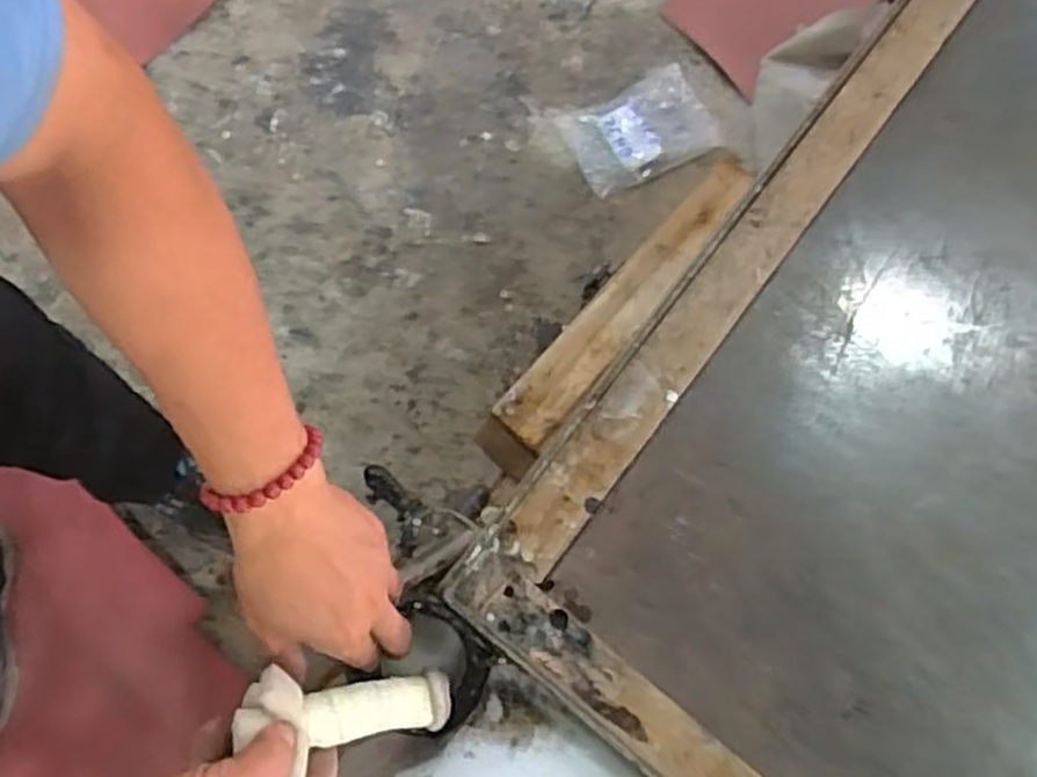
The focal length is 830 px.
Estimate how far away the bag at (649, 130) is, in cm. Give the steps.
Endpoints: (575, 165), (703, 102)
Real span ≈ 22.8 cm
Apparent span = √((703 - 575)² + (165 - 102)²) = 143 px
Distance from the camera = focal length × real span / apparent span = 830 × 22.8 / 143 = 132.3 cm
